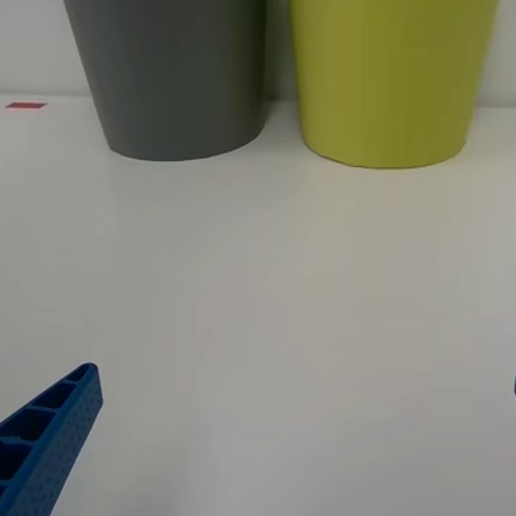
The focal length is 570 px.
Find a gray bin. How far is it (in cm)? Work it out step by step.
Pixel: (166, 5)
Endpoints: (68, 15), (264, 15)
Size in the image = 264 - 68 = 196 px
True size ~ 16.5 cm
Depth = focal length * true size / size in the image = 570 * 16.5 / 196 = 48.0 cm
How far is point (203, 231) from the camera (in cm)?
40.5
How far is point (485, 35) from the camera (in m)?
0.460
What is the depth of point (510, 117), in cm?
59.8
